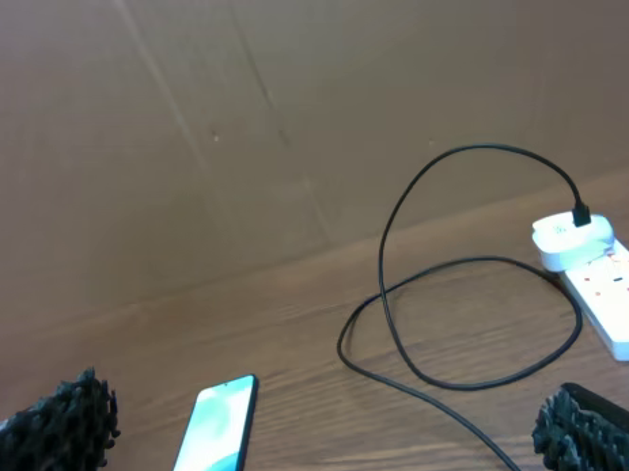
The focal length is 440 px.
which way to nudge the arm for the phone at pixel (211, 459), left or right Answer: left
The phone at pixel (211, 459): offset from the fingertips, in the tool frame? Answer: left by 12.1 centimeters; down by 28.8 centimeters; forward by 21.9 centimeters
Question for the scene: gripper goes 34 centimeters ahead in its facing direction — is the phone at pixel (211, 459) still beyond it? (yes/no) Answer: no
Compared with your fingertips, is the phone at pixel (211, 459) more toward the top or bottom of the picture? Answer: bottom
